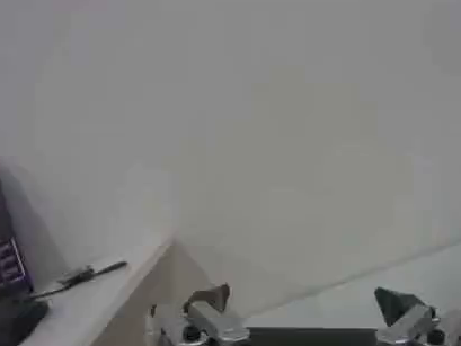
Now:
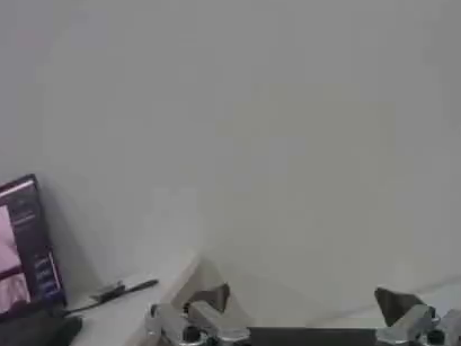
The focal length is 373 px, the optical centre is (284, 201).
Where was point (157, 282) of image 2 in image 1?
[125, 264]
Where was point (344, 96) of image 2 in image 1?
[312, 71]
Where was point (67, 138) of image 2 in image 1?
[24, 117]
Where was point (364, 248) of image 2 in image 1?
[335, 224]
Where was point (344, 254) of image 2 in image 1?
[315, 230]
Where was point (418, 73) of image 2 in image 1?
[385, 47]
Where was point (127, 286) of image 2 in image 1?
[96, 270]
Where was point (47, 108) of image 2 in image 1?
[1, 86]
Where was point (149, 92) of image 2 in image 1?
[110, 69]
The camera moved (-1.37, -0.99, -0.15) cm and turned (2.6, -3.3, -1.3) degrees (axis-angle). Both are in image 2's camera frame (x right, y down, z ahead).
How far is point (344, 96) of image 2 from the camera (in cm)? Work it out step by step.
Match in image 1: (312, 71)
Lens distortion: small
With the camera's turn undone = (312, 71) rotated by (-2.6, 3.3, 1.3) degrees = (336, 90)
Parallax in x = 336 - 344 = -8 px, too small to triangulate
Depth ~ 59.6 cm
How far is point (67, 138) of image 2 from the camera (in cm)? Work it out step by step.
Match in image 1: (24, 117)
Lens distortion: small
With the camera's turn undone = (24, 117) rotated by (-2.6, 3.3, 1.3) degrees = (59, 132)
Parallax in x = 59 - 67 = -8 px, too small to triangulate
Depth ~ 66.0 cm
